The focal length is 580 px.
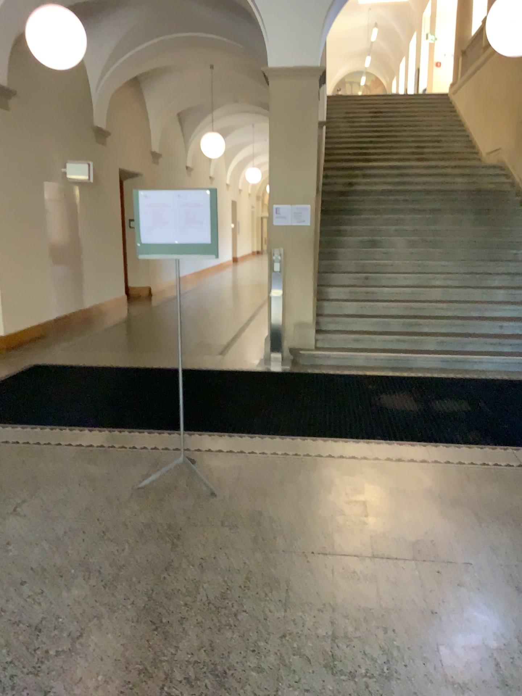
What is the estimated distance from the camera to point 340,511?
3.28 m

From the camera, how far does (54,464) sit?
3.88 m

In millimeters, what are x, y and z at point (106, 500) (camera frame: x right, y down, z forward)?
(-897, 932, 3391)

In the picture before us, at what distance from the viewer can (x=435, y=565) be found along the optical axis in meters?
2.74

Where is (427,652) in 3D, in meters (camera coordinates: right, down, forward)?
(0.63, 1.18, 2.21)

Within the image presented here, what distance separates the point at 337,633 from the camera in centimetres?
231

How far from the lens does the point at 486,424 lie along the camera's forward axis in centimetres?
459

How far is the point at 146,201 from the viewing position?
11.0 feet

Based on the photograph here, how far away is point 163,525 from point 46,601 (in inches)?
29.8

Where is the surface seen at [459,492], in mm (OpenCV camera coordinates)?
(1196, 909, 3488)

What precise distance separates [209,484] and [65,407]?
1.83m

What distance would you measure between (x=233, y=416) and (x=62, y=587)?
230 centimetres

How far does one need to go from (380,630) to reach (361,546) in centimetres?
61

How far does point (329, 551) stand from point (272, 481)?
85cm

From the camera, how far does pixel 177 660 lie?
7.09 ft

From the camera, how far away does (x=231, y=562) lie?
2773 mm

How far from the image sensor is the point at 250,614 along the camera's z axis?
2.41 metres
